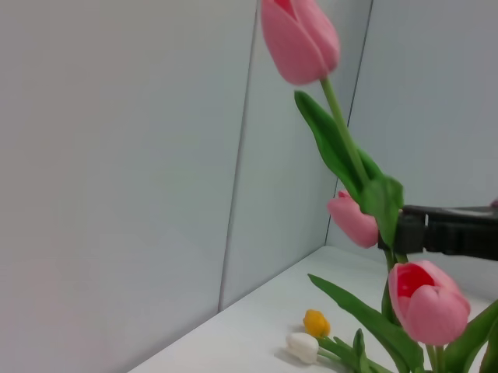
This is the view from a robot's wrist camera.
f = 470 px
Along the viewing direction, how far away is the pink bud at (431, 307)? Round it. 22 cm
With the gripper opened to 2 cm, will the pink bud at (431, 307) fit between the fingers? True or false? false
